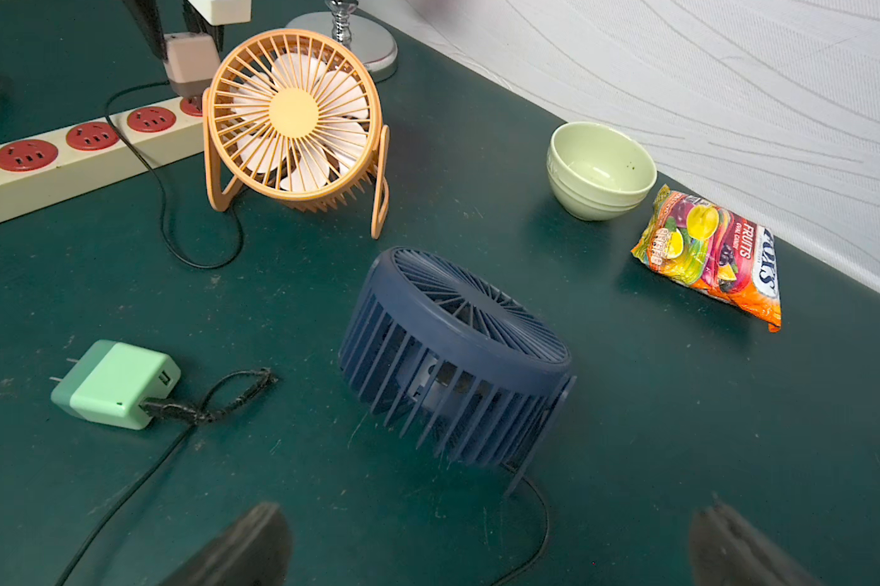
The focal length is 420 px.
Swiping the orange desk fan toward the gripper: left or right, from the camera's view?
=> right
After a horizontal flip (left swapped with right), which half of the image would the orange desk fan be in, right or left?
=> right
